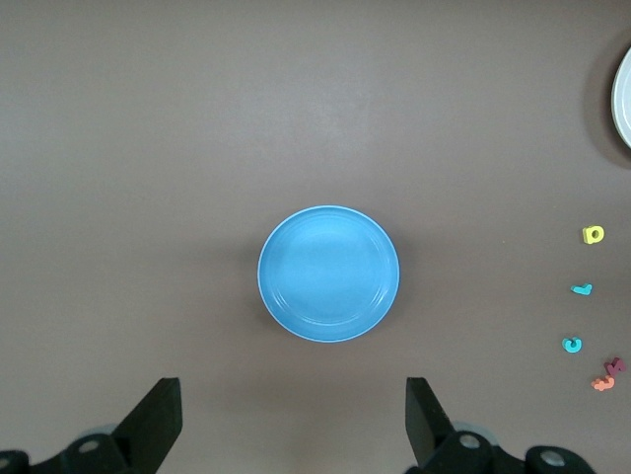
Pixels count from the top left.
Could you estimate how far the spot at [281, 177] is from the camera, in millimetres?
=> 533
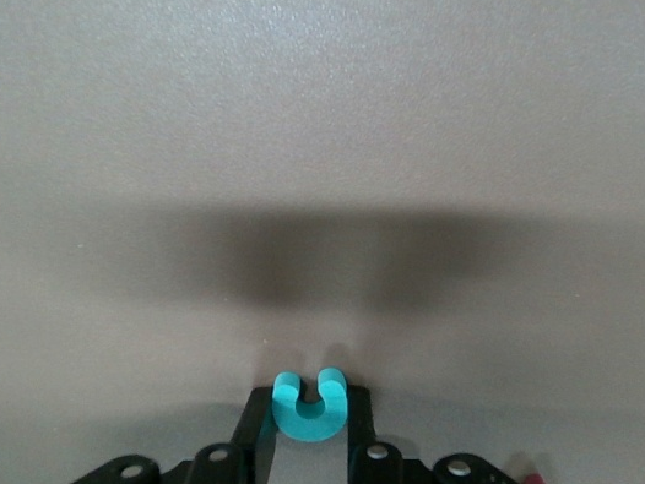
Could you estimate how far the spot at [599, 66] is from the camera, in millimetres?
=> 133
